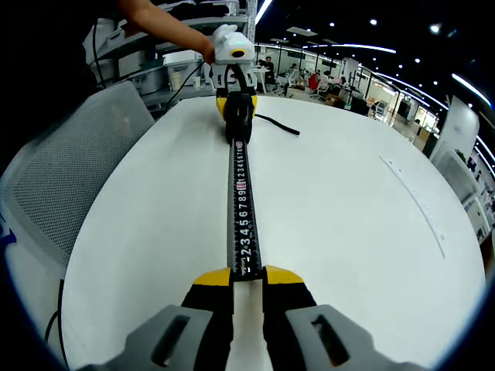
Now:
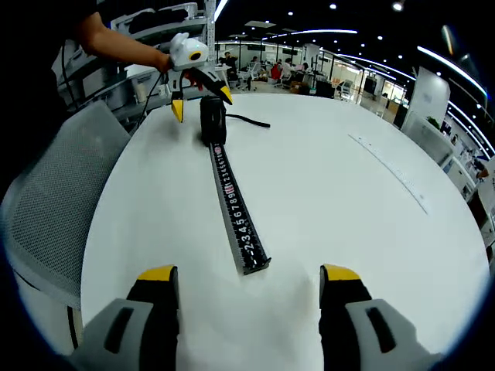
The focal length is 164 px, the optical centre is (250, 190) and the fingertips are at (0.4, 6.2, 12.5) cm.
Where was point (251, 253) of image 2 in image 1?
[247, 259]
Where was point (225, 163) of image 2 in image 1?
[243, 159]
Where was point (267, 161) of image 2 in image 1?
[291, 170]
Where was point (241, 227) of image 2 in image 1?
[243, 229]
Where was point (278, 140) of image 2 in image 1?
[305, 149]
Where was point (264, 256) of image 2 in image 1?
[259, 265]
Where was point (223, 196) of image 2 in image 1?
[233, 192]
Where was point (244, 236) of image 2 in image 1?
[243, 238]
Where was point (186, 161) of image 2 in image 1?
[204, 154]
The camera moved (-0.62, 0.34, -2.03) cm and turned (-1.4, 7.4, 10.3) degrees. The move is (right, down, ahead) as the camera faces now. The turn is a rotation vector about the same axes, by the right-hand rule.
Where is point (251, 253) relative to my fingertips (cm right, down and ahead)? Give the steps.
Match in image 1: (247, 259)
Lens distortion: too large to triangulate
Estimated depth ≈ 13.8 cm
Right of the camera ≈ 0.1 cm
Down from the camera ≈ 5.6 cm
Offset = (right, down, depth) − fingertips = (0.1, 5.6, 13.8) − (0.4, 6.2, 12.5) = (-0.3, -0.6, 1.3) cm
Between the fingers? maybe
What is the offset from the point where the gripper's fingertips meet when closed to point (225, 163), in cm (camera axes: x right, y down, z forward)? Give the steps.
Match in image 1: (243, 159)
Lens distortion: small
Without the rotation = (243, 159) rotated by (1.4, -7.4, -10.3) degrees = (216, 158)
Parallax in x = 216 − 225 = -9 px, too small to triangulate
Estimated depth ≈ 23.5 cm
Right of the camera = (x − centre x) × depth / focal length = (225 − 250) × 23.5 / 164 = -3.6 cm
Down from the camera = (y − centre y) × depth / focal length = (163 − 190) × 23.5 / 164 = -3.9 cm
Offset = (right, down, depth) − fingertips = (-3.6, -3.9, 23.5) − (0.4, 6.2, 12.5) = (-4.0, -10.1, 11.0) cm
Between the fingers? no
